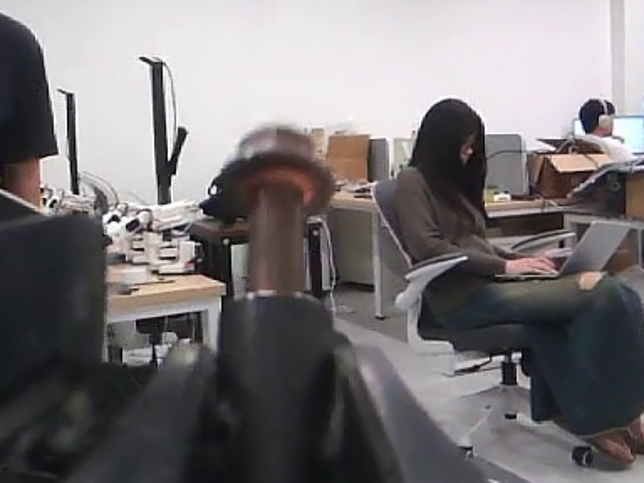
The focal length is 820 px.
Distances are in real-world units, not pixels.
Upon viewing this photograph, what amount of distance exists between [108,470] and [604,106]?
243.42 inches

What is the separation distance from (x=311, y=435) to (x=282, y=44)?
5.05 metres

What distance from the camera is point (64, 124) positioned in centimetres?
341.6

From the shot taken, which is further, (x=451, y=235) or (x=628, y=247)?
(x=628, y=247)

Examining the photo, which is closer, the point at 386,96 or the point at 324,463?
the point at 324,463

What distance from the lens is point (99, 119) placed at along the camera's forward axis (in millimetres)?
4428

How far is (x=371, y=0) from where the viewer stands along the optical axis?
5.24m

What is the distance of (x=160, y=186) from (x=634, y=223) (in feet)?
7.00

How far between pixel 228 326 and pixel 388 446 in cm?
3.2

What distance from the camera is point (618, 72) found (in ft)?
19.77

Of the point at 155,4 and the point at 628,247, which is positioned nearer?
the point at 628,247

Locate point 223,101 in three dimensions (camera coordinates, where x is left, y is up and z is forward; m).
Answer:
(0.586, 0.837, 4.841)

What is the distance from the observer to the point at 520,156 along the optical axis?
12.621ft

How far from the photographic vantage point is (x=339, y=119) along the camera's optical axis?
5.19 m

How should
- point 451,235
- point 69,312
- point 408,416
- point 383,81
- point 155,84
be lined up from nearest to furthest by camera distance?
1. point 408,416
2. point 69,312
3. point 155,84
4. point 451,235
5. point 383,81

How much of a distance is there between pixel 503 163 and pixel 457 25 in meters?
1.98

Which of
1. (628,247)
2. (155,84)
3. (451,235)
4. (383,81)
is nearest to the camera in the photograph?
(155,84)

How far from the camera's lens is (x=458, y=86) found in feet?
18.16

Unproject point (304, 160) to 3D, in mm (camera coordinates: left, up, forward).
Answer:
(3, 12, 124)

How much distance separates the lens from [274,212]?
121 mm

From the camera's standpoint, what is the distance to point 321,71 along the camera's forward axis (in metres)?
5.12

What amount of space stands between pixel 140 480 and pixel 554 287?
2.75m

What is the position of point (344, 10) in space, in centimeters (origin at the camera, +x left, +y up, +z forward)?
(-14.6, 147.1, 516.5)
